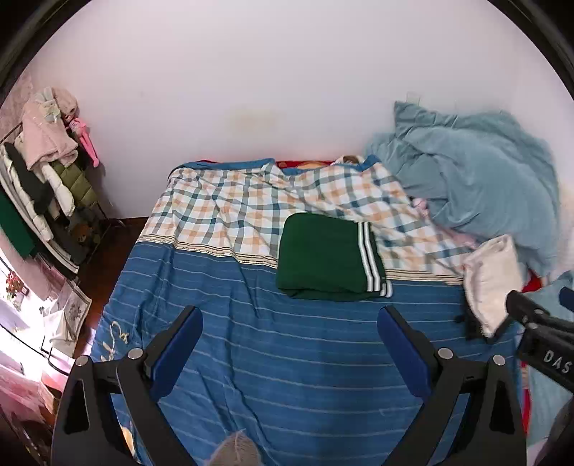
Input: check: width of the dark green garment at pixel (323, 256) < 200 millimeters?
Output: no
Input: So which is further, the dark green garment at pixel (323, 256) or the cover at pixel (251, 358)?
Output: the dark green garment
